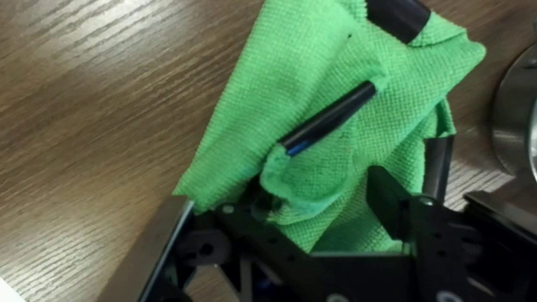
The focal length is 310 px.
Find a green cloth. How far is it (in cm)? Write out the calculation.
Pixel: (269, 84)
Edge pixels: (232, 72), (424, 163)
Apparent span = √((424 - 232)² + (163 - 72)²) = 212 px
Physical span ≈ 10.4 cm
Depth = focal length · physical span / apparent span = 310 · 10.4 / 212 = 15.2 cm
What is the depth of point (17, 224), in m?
0.156
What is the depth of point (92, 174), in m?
0.155
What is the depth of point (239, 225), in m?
0.105
